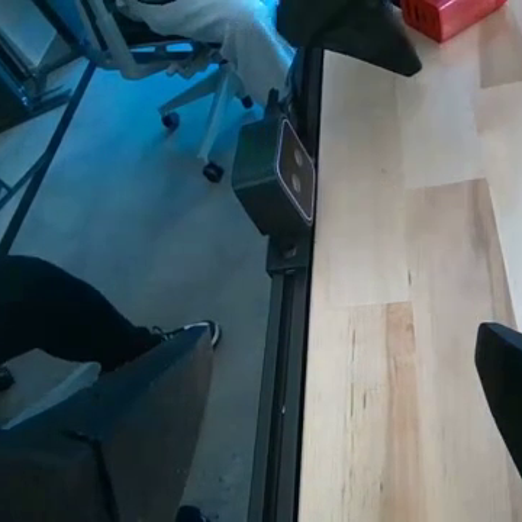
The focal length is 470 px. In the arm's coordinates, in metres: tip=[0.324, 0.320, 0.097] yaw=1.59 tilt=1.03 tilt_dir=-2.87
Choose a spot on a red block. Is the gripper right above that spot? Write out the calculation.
Red block: at (440, 23)
Spot straight below the gripper: (432, 445)
Gap right in the picture ≈ 0.045 m
Gap up in the picture ≈ 0.262 m
Picture right, in the arm's axes = (cos(yaw), sin(yaw)) = (cos(1.59), sin(1.59)) = (-0.019, 1.000)
Picture up, in the arm's axes = (-sin(yaw), cos(yaw)) = (-1.000, -0.019)
Move = gap right · picture right + gap up · picture up = 0.045 · (-0.019, 1.000) + 0.262 · (-1.000, -0.019) = (-0.263, 0.040) m
Goal = tip + move = (0.324, 0.320) + (-0.263, 0.040) = (0.061, 0.360) m
Distance to move = √((-0.263)² + 0.040²) = 0.266 m
Lined up (within 0.02 m)? 0.266 ≥ 0.02, so no
